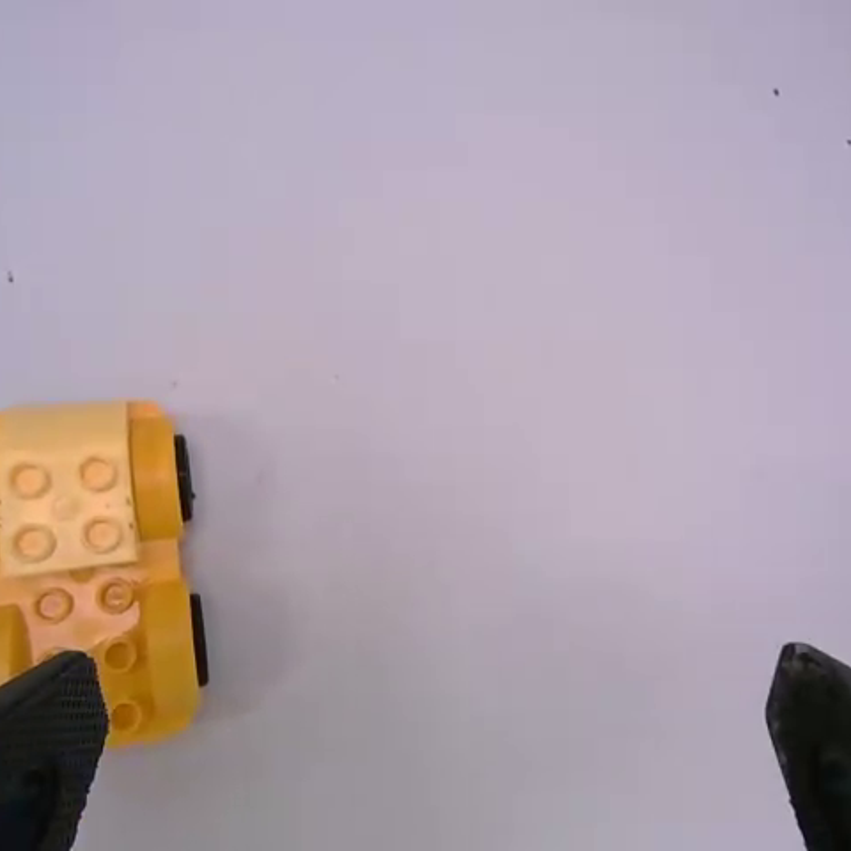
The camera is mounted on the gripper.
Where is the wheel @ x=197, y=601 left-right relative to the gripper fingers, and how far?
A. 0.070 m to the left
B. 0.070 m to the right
A. 0.070 m to the left
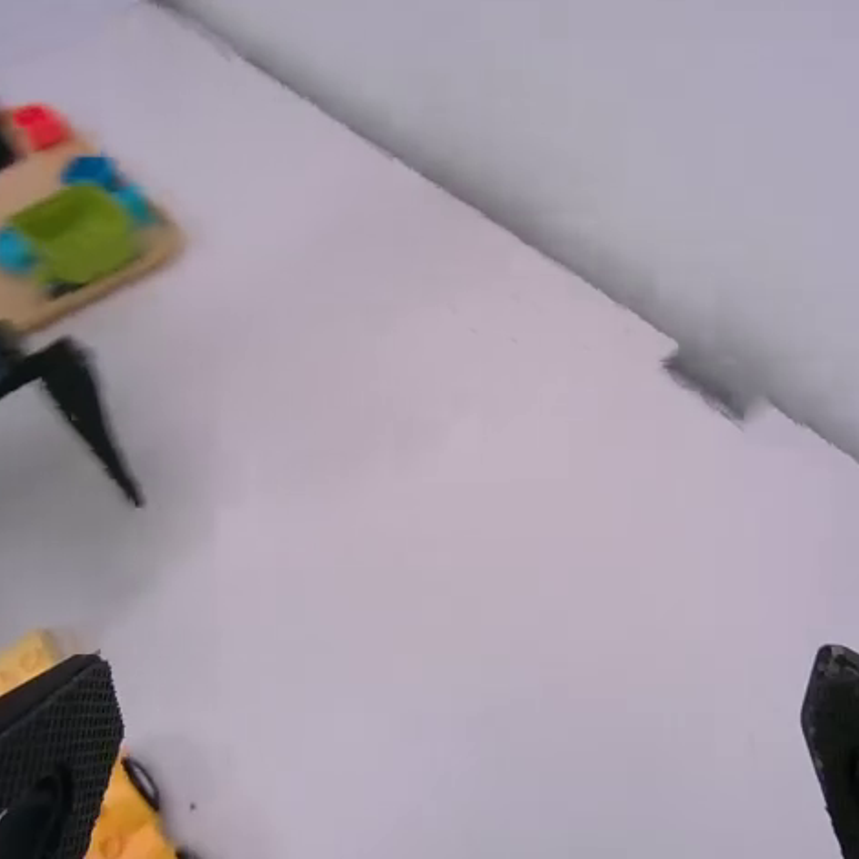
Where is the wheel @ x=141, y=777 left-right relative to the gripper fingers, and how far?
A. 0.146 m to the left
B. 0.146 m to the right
A. 0.146 m to the left
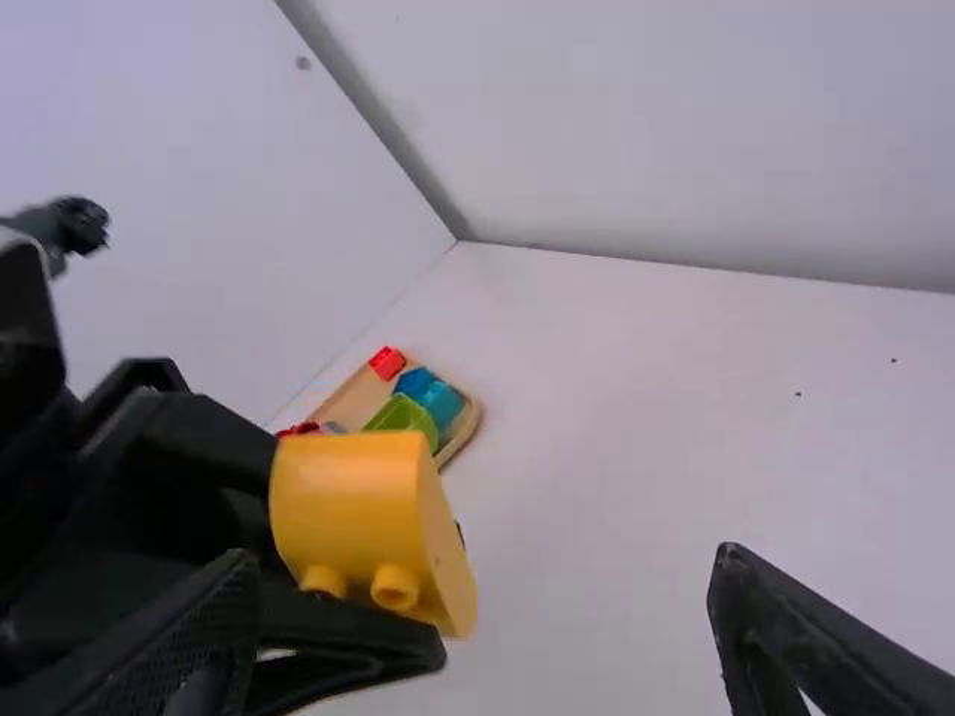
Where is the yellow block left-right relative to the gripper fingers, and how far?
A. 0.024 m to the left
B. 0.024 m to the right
A. 0.024 m to the left
